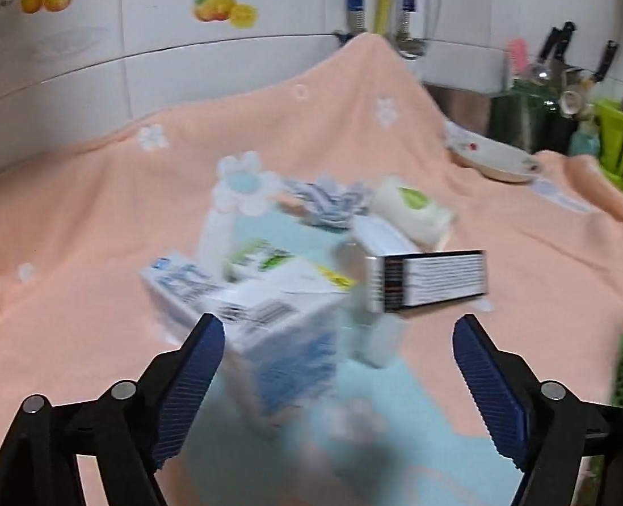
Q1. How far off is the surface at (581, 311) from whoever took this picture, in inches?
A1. roughly 10.8 in

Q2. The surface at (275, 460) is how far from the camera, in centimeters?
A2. roughly 19.8 cm

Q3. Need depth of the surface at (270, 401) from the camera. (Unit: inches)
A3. roughly 7.3 in

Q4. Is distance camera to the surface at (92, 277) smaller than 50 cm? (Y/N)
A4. Y

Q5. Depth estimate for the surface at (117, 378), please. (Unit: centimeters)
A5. roughly 24.2 cm

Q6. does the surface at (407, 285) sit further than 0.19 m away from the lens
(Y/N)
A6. Y

